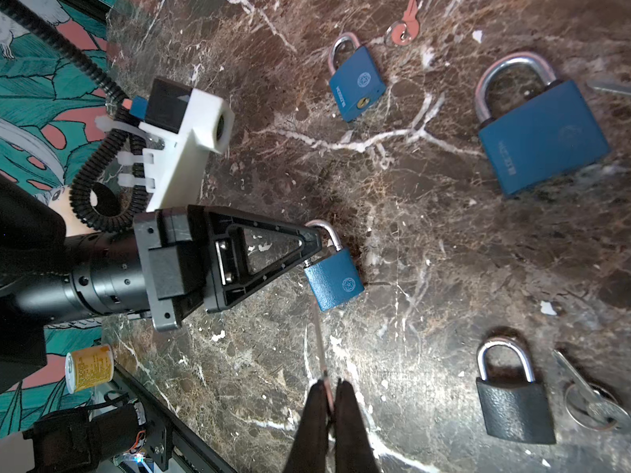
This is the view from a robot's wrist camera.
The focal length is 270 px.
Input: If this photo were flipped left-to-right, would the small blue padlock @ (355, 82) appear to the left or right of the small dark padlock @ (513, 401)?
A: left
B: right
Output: B
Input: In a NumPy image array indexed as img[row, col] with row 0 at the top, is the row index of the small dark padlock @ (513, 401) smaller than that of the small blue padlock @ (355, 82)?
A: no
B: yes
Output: A
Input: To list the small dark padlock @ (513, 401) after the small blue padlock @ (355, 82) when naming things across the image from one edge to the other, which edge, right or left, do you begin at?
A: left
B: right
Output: A
